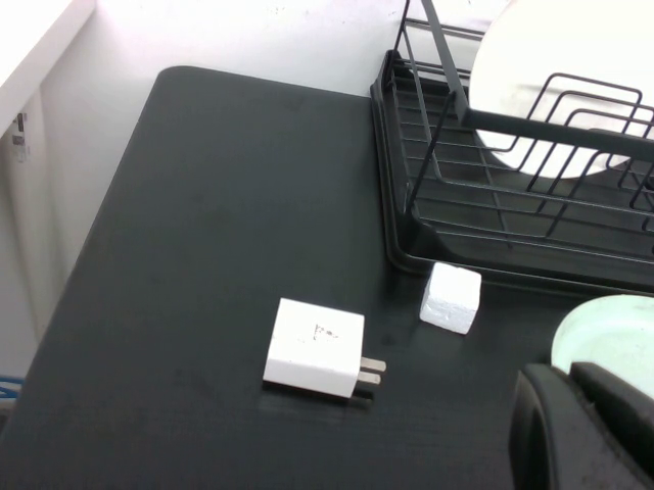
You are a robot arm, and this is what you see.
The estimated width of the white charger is five centimetres.
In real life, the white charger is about seven centimetres long.
